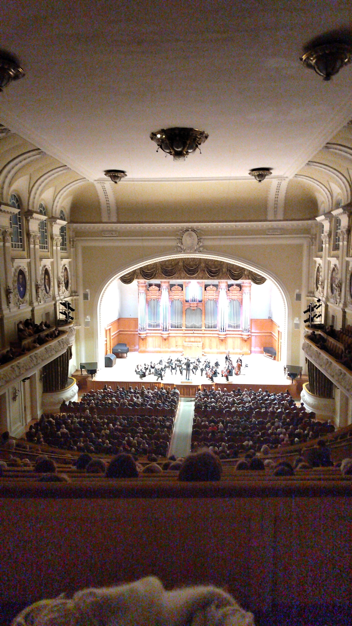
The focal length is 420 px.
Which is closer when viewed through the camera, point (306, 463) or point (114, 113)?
point (306, 463)

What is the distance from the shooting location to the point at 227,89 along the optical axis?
5441 mm

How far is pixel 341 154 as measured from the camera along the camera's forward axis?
8570 millimetres

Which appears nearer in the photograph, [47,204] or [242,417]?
[242,417]

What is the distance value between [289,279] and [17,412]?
31.6 feet

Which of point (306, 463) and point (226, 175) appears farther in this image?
point (226, 175)

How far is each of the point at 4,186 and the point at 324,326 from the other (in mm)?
8894

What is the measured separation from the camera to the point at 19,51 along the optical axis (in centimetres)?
439

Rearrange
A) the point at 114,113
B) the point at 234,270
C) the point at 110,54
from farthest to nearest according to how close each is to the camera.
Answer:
the point at 234,270 → the point at 114,113 → the point at 110,54

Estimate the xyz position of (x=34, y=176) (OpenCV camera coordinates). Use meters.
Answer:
(-3.51, -3.37, 10.52)

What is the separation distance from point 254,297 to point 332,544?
2005 centimetres

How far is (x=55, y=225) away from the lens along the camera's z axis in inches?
508

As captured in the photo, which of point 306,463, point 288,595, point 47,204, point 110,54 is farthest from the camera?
point 47,204

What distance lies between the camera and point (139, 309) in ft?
66.1

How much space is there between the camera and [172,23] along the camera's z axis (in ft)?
12.5

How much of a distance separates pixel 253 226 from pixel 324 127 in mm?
7417

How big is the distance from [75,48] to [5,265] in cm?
612

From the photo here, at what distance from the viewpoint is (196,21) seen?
3.81 metres

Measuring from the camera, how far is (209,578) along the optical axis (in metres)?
1.22

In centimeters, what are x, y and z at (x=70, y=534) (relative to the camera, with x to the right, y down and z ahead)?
(-31, 66, 126)

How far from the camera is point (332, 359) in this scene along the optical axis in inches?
359

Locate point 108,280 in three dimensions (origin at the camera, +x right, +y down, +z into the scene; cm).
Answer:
(-244, -116, 1526)

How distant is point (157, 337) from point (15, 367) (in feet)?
39.5
